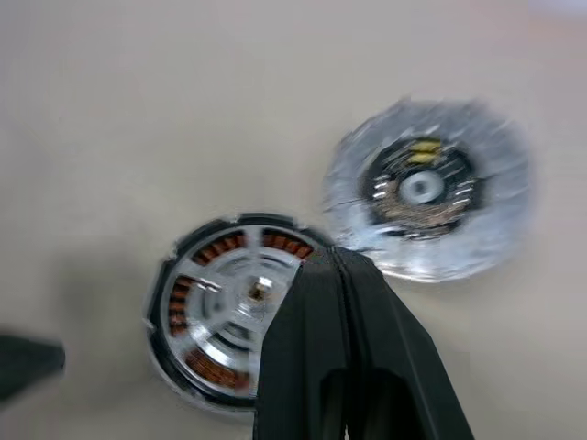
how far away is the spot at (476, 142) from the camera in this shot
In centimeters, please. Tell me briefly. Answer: The depth of the spot at (476, 142) is 15.6 centimeters.
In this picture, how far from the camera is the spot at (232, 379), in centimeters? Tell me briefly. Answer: From where the picture was taken, the spot at (232, 379) is about 14.2 centimeters away.
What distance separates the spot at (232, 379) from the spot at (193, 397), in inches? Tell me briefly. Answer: Straight-line distance, the spot at (232, 379) to the spot at (193, 397): 0.6 inches.
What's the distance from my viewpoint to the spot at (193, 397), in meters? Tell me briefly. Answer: In camera coordinates, the spot at (193, 397) has a depth of 0.139 meters.
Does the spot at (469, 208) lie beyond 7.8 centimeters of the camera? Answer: yes
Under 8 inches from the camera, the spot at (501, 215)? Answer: yes
